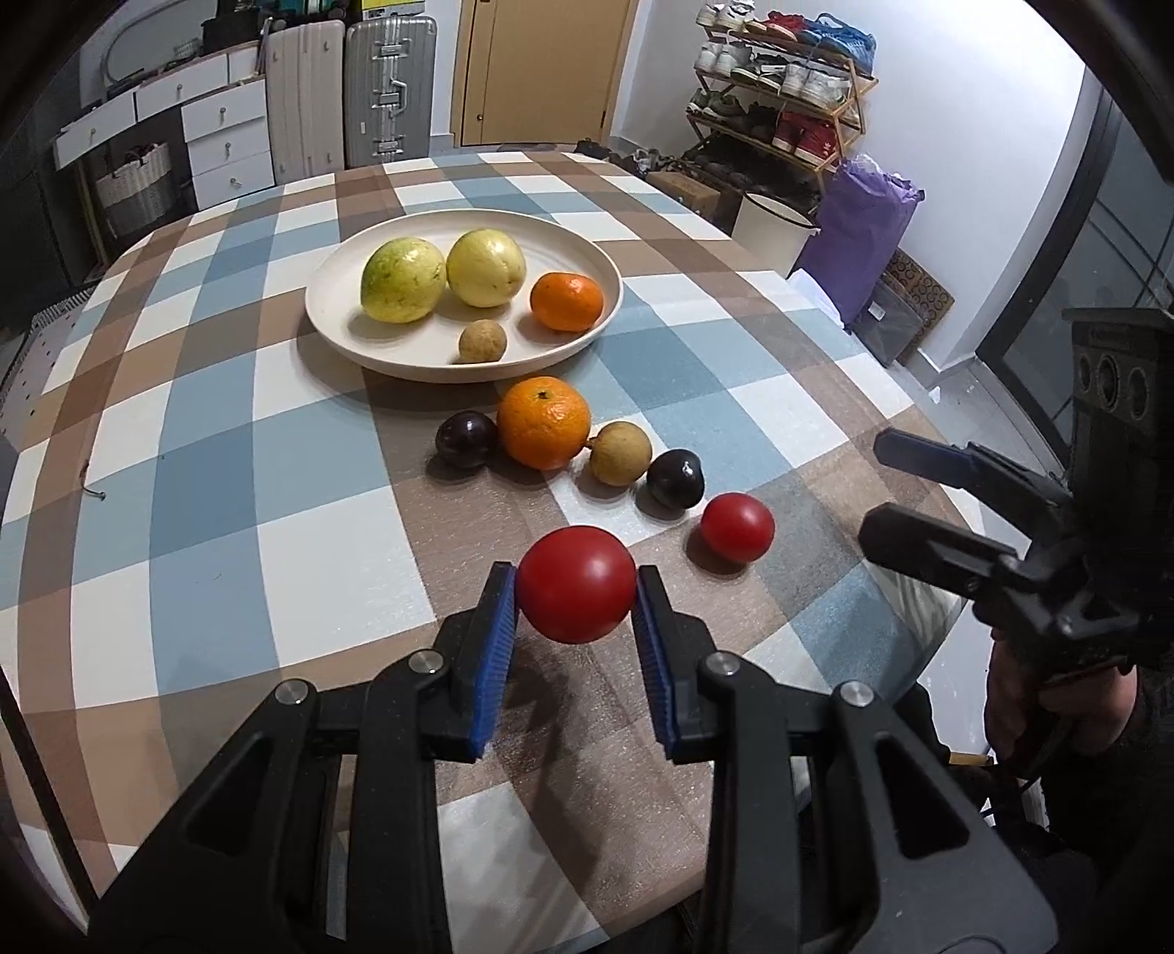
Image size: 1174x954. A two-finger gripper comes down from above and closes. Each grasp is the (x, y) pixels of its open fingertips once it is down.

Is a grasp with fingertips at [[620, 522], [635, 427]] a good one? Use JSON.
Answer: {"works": true}

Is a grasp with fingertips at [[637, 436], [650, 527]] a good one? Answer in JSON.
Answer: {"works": true}

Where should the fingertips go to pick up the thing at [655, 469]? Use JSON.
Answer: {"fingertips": [[602, 409], [612, 527]]}

